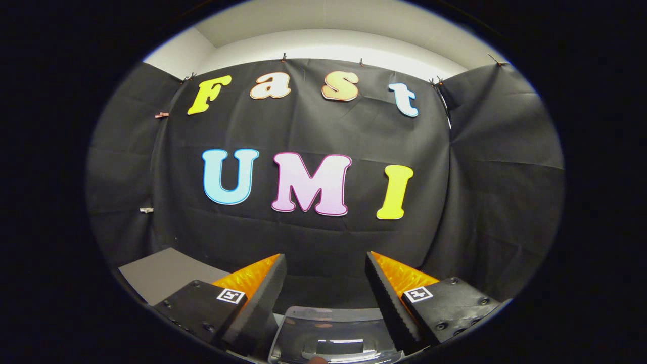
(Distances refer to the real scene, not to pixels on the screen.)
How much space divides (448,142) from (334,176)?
2.468 feet

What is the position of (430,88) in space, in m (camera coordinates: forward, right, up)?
(0.759, 0.714, 0.790)

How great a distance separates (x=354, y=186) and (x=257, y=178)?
1.476 feet

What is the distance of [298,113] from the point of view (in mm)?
715

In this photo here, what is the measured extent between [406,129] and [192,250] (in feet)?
4.946

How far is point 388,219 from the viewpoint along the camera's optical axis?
76.3 centimetres

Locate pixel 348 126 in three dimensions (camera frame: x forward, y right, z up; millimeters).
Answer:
(738, 102, 344)

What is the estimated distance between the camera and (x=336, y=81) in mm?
715

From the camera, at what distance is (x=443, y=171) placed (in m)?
0.767

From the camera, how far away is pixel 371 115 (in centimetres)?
74.3

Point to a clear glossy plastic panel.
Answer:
(333, 335)

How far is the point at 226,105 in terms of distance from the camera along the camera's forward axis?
67.8 cm

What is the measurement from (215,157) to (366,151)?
2.487 feet

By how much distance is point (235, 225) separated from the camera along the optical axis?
725mm

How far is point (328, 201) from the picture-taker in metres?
0.746
